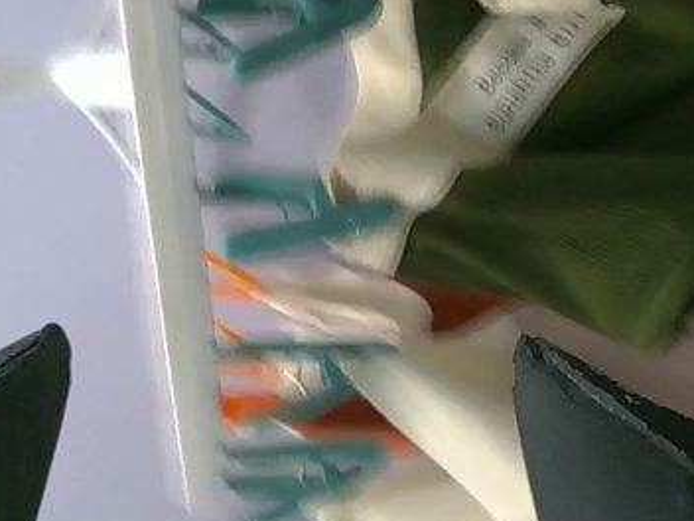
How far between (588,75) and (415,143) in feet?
0.206

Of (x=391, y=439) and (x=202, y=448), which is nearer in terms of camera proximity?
(x=202, y=448)

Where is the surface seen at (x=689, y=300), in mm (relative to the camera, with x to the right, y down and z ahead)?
(107, 13, 245)

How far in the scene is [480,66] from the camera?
269 mm

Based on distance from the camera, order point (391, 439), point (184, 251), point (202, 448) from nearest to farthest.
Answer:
point (184, 251) → point (202, 448) → point (391, 439)

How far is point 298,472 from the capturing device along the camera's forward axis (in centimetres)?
33.6

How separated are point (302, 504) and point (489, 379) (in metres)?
0.115

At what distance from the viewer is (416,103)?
277 millimetres

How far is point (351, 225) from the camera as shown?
0.805 ft

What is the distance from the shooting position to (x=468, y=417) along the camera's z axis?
0.279 m

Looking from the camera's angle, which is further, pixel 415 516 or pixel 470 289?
pixel 415 516

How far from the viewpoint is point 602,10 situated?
0.829ft

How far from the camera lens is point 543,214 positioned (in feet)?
0.817

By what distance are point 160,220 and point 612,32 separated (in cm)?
15.9

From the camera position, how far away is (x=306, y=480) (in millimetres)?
337

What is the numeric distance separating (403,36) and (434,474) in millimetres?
175

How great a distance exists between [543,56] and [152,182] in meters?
0.136

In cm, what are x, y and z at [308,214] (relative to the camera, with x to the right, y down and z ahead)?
(-1.3, -1.5, 25.1)

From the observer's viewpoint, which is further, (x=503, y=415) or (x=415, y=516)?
(x=415, y=516)

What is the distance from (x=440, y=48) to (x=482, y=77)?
19 mm

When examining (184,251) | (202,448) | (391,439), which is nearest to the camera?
(184,251)

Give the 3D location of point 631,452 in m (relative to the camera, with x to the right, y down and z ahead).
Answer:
(0.034, 0.023, 0.094)

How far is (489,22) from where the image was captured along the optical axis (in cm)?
26.7
